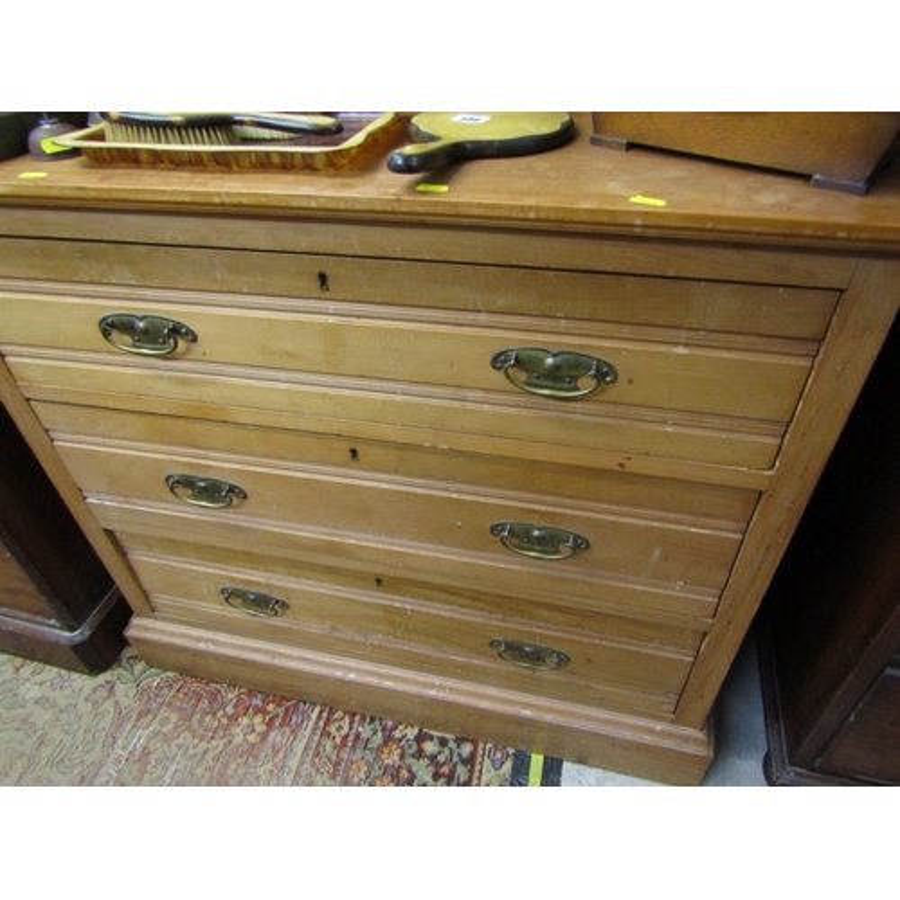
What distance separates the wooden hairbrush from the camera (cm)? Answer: ~81.5 centimeters
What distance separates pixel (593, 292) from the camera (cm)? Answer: ~73.8 centimeters
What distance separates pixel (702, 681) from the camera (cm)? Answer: ~101.4 centimeters
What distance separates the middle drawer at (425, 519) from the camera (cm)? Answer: ~95.4 centimeters
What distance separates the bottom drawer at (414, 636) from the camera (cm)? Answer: ~112.1 centimeters
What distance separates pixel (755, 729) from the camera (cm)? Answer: ~119.3 centimeters
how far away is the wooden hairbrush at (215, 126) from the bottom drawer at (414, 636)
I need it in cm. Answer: ~70.3 centimeters
